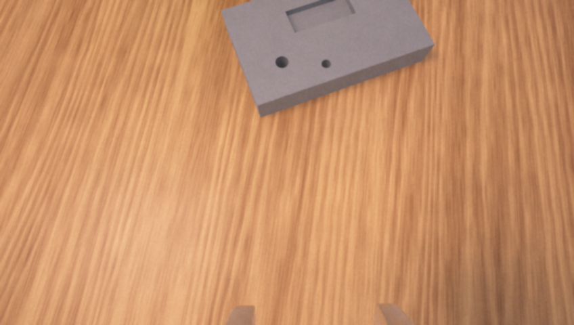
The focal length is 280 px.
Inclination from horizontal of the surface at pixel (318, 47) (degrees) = 0
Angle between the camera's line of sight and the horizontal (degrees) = 76
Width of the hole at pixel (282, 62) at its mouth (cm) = 1.1
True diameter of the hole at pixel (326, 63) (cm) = 0.8
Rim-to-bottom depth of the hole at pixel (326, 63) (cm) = 1.0
